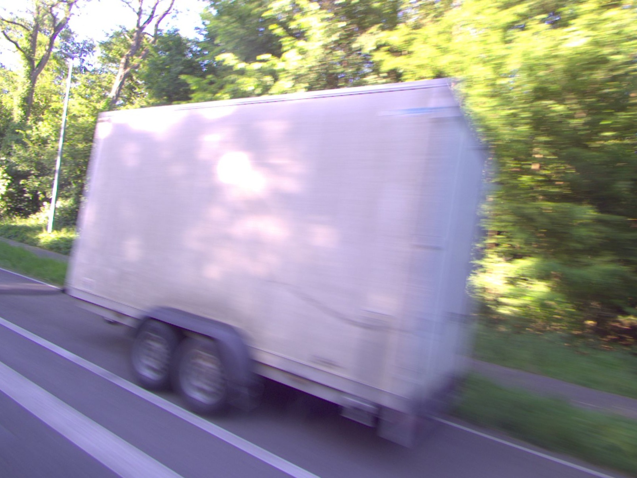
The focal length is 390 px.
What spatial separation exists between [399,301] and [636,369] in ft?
23.1

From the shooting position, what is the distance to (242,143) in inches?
152

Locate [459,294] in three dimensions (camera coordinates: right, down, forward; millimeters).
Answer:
(1306, 498, 3563)

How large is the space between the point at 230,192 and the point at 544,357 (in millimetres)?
6944

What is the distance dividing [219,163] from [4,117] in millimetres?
33910

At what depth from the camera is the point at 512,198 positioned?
29.7 ft

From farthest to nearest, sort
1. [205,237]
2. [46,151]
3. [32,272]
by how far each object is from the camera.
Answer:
[46,151]
[32,272]
[205,237]

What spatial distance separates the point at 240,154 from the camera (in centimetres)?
385

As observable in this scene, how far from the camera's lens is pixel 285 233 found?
341 centimetres

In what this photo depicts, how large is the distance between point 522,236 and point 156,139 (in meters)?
7.32

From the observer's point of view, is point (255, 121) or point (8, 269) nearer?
point (255, 121)

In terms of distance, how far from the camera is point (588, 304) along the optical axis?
896 centimetres

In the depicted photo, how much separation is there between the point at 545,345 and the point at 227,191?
23.4 ft

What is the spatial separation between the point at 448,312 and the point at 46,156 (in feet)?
88.8

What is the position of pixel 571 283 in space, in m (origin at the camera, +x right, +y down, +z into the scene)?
(5.67, 0.96, 8.50)

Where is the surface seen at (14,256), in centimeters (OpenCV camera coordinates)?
(-879, 49, 1184)

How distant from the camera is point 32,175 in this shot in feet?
80.4

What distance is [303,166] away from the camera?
11.2ft

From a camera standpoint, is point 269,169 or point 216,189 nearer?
point 269,169

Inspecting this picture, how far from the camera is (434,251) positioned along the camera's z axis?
2665 mm

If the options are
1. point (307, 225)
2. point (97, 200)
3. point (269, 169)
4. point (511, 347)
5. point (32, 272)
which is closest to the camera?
point (307, 225)

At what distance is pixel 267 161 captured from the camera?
12.0 ft

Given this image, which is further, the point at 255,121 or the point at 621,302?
the point at 621,302
